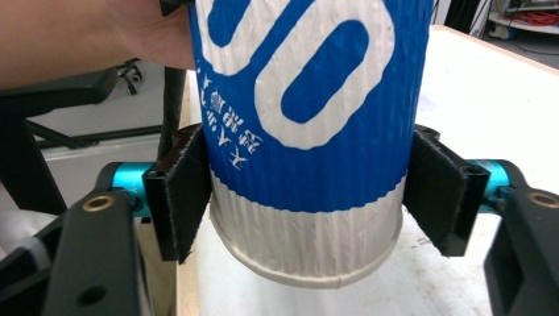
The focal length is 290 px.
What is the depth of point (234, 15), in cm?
6.3
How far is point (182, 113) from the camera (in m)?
0.367
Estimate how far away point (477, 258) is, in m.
0.196
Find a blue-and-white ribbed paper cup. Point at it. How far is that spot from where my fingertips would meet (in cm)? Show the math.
Where the fingertips would meet: at (302, 174), depth ≈ 11.2 cm
Blue-and-white ribbed paper cup: at (309, 65), depth ≈ 6.3 cm
Ahead = object depth - fingertip depth = 6.3 - 11.2 = -4.9 cm
Right of the fingertips ≈ -0.2 cm
Down from the fingertips ≈ -2.7 cm
Total distance = √(ahead² + right² + down²) = √((-4.9)² + (-0.2)² + (-2.7)²) = 5.6 cm
